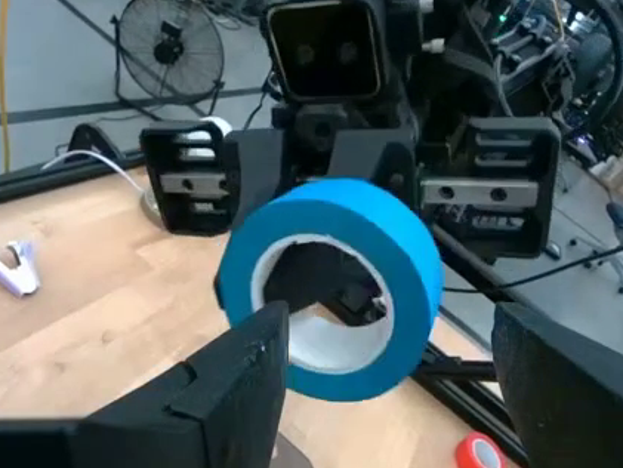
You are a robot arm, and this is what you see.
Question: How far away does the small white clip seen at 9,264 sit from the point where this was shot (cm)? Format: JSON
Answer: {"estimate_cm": 49.3}

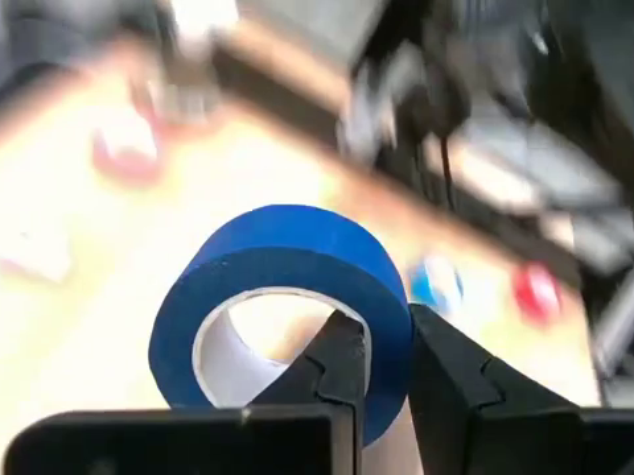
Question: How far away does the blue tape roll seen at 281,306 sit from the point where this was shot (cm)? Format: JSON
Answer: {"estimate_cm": 40.6}

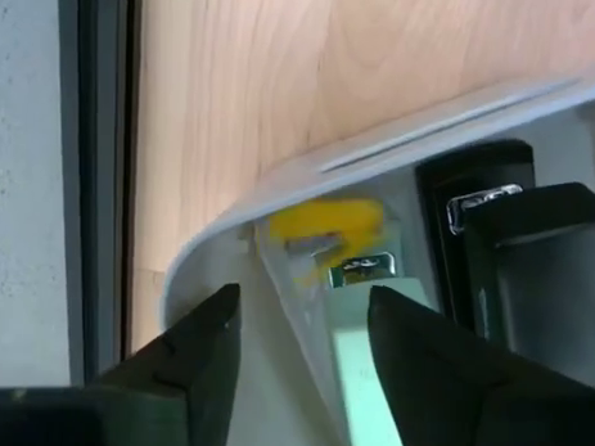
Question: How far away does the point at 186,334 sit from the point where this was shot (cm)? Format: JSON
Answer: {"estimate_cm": 7.4}

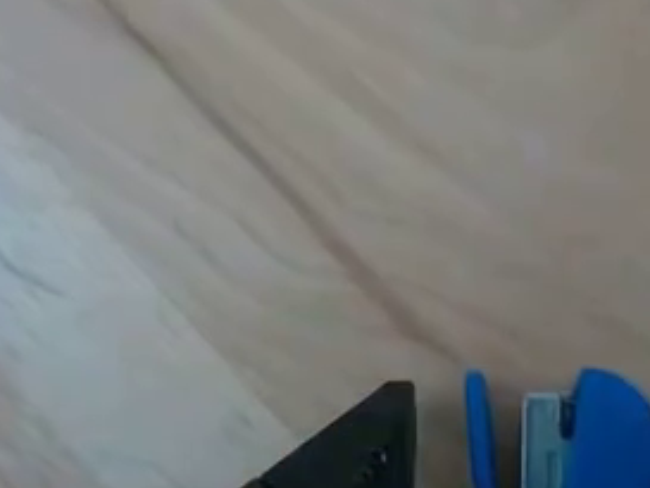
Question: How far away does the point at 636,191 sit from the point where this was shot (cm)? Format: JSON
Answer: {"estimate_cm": 11.1}

